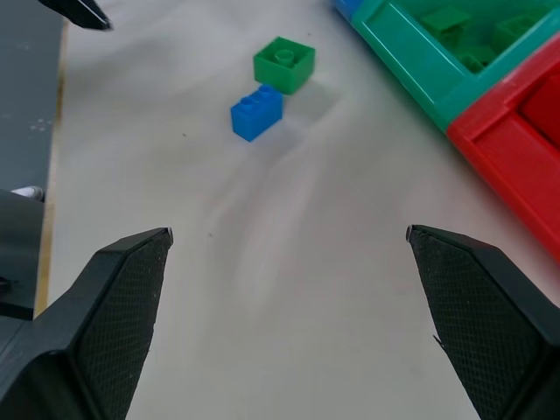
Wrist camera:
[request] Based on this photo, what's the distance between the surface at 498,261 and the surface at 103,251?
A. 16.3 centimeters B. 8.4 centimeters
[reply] B
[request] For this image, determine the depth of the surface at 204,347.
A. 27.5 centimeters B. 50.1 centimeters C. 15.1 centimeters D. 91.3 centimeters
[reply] C
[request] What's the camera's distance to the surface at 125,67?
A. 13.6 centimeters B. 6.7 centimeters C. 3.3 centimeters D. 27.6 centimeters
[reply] D
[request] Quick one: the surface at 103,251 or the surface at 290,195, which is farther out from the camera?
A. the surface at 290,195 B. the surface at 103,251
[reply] A
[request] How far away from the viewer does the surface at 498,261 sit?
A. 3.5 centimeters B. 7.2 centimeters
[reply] B
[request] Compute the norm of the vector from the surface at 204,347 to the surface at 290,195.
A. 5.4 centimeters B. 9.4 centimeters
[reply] B
